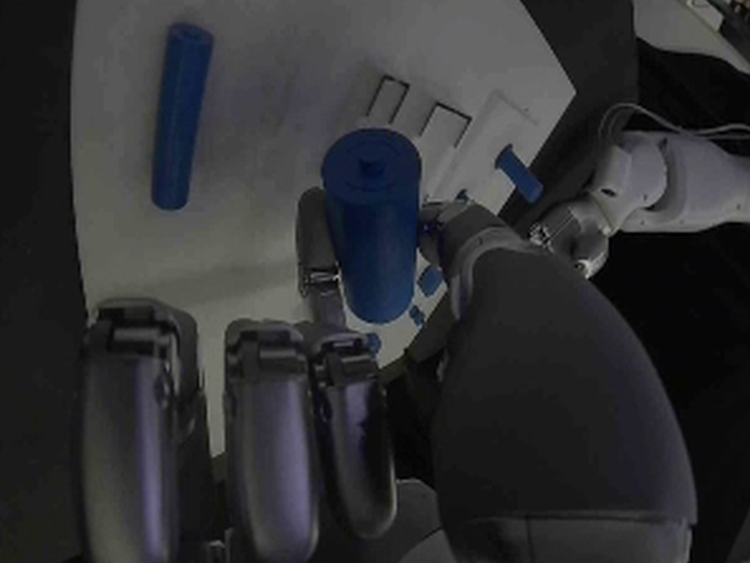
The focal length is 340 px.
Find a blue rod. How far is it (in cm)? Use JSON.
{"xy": [183, 112], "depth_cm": 8.8}
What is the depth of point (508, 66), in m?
0.211
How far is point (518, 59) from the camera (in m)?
0.213
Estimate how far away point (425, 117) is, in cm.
16.8
